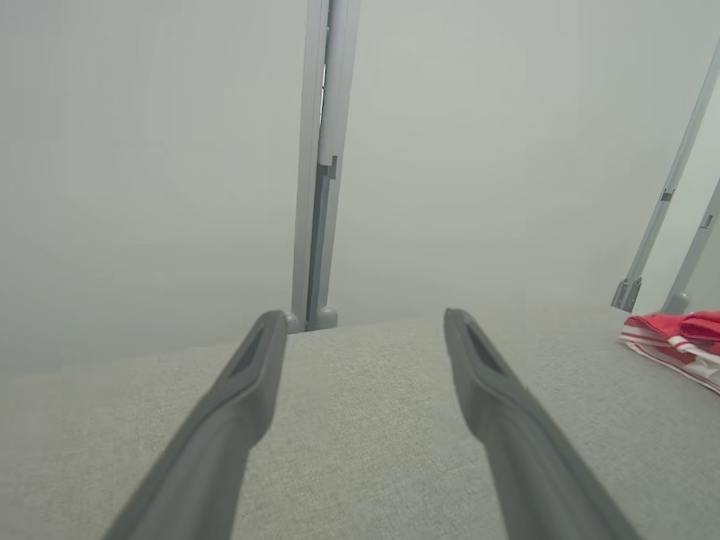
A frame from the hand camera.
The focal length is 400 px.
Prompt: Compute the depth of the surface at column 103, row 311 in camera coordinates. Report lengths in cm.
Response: 54 centimeters

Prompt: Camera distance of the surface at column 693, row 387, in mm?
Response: 349 millimeters

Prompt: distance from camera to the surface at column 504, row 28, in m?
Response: 0.67 meters

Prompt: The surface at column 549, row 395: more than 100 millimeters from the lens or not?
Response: yes

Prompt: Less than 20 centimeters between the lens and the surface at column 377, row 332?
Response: no

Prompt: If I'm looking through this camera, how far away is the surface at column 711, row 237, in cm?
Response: 103 centimeters

